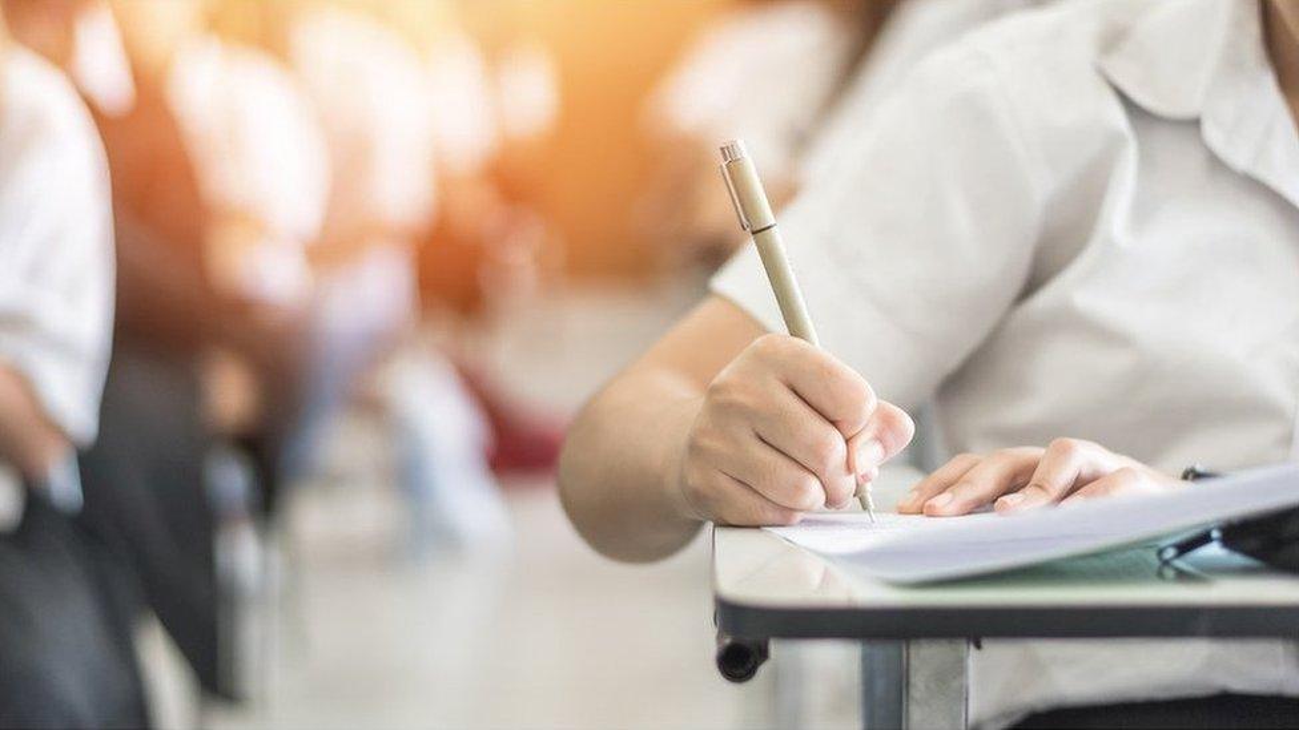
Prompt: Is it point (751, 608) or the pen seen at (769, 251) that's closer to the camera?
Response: point (751, 608)

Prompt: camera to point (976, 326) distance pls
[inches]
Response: about 43.6 in

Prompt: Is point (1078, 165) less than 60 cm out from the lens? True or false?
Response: false

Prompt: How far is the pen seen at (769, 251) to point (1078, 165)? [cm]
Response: about 21.3 cm

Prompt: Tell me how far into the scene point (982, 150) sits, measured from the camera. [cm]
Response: about 110.2 cm

